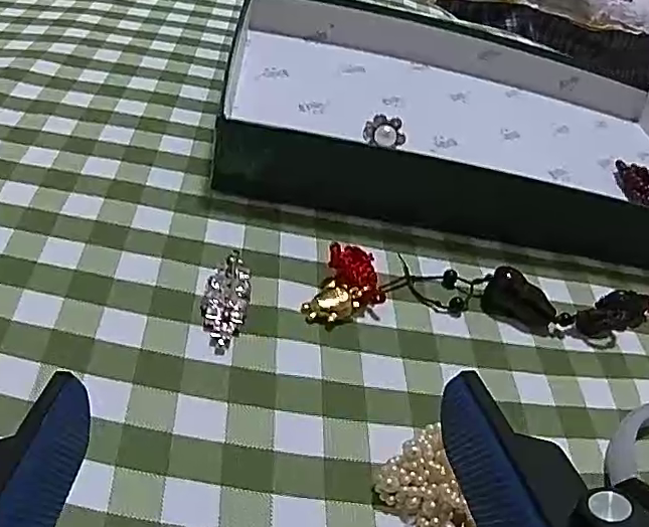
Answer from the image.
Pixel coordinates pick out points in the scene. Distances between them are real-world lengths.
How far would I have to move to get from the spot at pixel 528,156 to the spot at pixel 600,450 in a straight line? roughly 20.5 cm
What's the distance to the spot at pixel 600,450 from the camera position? Roughly 19.7 cm from the viewpoint.
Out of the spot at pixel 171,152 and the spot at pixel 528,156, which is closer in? The nearer one is the spot at pixel 171,152.
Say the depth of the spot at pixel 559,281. Maybe 26.7 cm.
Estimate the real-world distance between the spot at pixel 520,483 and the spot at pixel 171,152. The distance is about 22.6 cm.
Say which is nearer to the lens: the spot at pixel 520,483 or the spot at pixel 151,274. Looks like the spot at pixel 520,483.
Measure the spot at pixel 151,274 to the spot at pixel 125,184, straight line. 5.5 cm or so.
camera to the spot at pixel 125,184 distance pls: Close to 24.7 cm.
